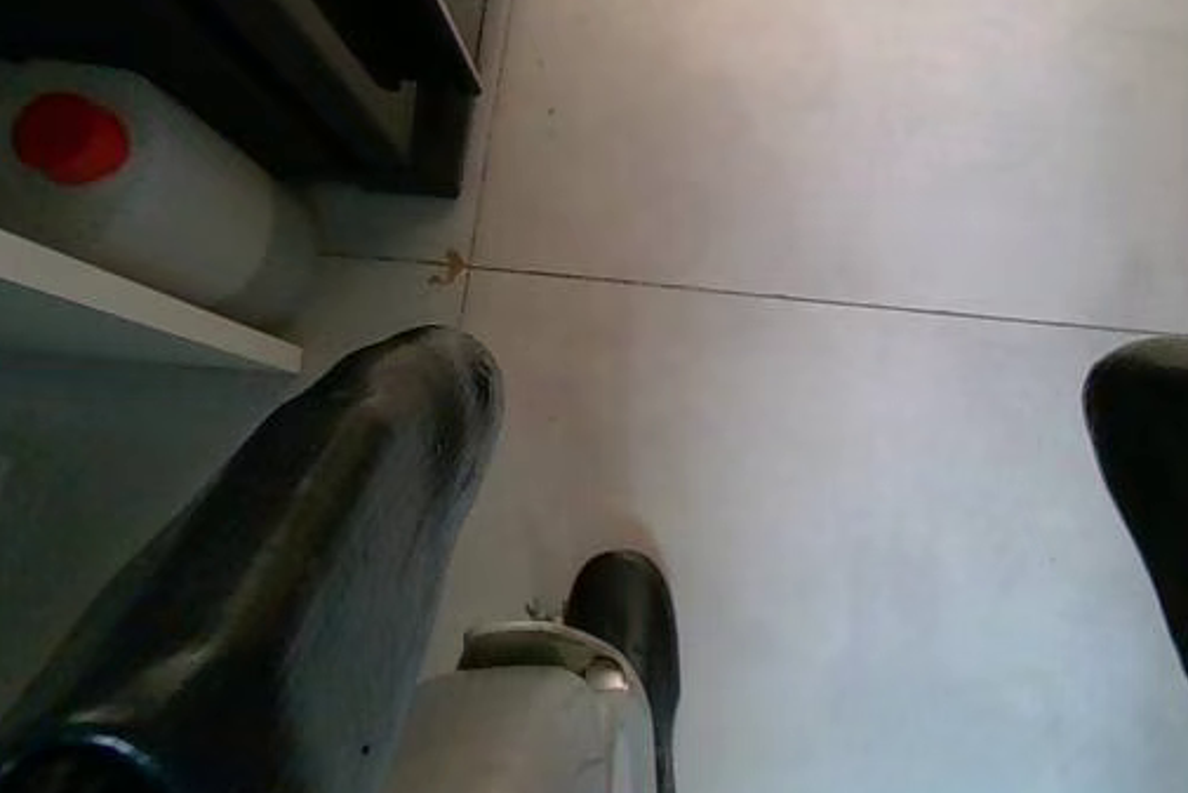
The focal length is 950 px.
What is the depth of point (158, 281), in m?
0.514
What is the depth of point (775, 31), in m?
0.723
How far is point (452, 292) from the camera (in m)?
0.679
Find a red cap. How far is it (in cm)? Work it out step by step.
Pixel: (71, 140)
Edge pixels: (51, 180), (90, 102)
Size in pixels = √((90 - 51)² + (180 - 102)²) = 87 px
Actual size ≈ 4.1 cm
Depth = focal length · actual size / size in pixels = 950 · 4.1 / 87 = 44.8 cm
